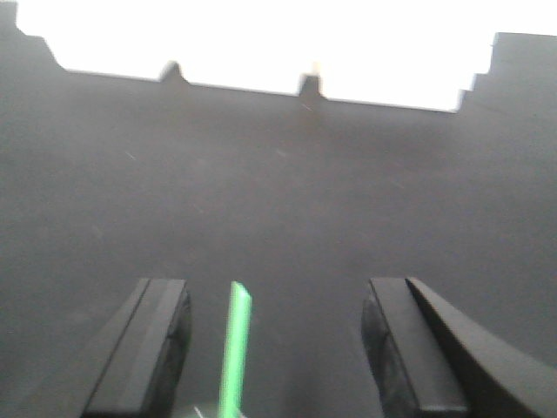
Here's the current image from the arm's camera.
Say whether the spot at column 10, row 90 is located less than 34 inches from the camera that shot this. yes
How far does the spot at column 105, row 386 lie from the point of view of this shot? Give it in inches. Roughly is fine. 3 inches
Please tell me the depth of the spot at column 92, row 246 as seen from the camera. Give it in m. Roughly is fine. 0.30 metres
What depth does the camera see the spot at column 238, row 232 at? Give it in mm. 306 millimetres
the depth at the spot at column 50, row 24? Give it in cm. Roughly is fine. 45 centimetres
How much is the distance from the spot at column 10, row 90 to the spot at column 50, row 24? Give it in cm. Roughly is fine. 9 centimetres
